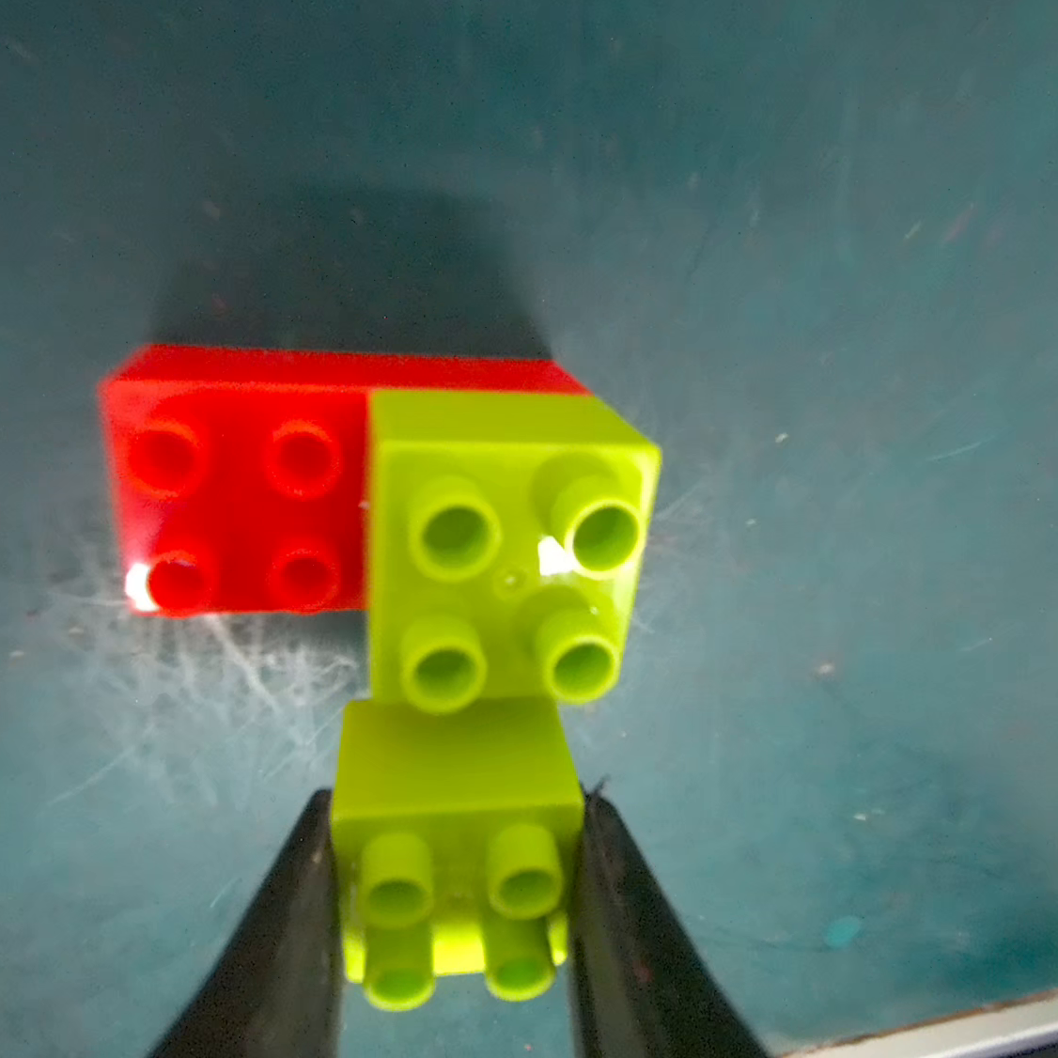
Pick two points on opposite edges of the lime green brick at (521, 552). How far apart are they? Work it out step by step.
Physical size ≈ 3.1 cm
Edges: (369, 549), (641, 555)
Apparent size = √((641 - 369)² + (555 - 549)²) = 272 px
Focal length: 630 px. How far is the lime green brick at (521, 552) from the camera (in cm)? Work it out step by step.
Depth = focal length · physical size / apparent size = 630 · 3.1 / 272 = 7.2 cm
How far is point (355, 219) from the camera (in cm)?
8.8
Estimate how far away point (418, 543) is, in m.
0.066
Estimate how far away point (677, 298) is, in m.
0.100
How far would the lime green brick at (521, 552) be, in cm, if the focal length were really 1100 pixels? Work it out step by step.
Depth = focal length · physical size / apparent size = 1100 · 3.1 / 272 = 12.5 cm
